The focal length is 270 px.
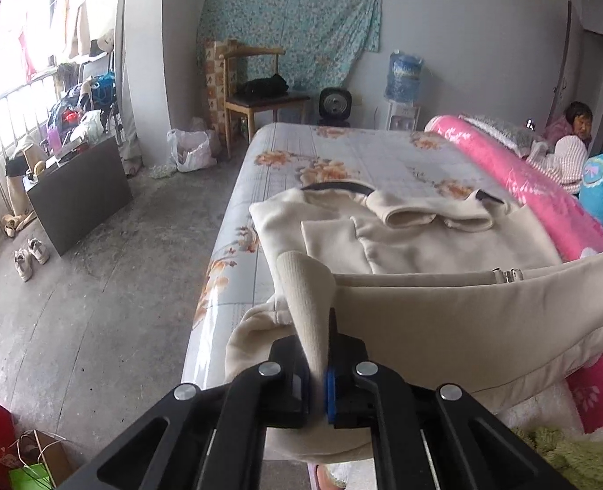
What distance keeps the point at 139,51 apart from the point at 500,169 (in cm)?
185.3

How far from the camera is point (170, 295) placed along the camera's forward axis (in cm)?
88.0

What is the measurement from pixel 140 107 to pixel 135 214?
0.719 m

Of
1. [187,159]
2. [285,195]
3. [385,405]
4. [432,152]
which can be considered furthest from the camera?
[187,159]

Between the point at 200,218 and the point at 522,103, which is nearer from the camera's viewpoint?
the point at 200,218

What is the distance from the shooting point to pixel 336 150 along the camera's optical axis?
2.043ft

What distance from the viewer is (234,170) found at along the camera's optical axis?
1575mm

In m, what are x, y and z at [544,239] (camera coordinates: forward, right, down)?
(0.328, 0.420, -0.013)

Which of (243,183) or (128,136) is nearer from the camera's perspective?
(243,183)

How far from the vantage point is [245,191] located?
46.3 cm

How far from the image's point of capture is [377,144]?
0.679 metres

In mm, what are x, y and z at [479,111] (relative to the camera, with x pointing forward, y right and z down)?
(1859, 1604, -1244)

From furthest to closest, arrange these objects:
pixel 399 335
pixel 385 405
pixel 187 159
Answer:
pixel 187 159, pixel 399 335, pixel 385 405

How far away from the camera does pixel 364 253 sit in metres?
0.312

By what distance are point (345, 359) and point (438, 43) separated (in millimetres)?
2435

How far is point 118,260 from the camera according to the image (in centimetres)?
99.5

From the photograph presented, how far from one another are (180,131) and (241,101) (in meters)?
0.435

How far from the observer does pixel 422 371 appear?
0.110 meters

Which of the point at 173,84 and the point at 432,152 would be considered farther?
the point at 173,84

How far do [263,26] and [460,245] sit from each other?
79.15 inches

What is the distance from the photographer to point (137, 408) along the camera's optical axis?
56.9 centimetres

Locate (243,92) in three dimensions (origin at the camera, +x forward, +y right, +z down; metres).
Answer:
(1.328, -0.334, -0.858)

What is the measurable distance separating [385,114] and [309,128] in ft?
4.806
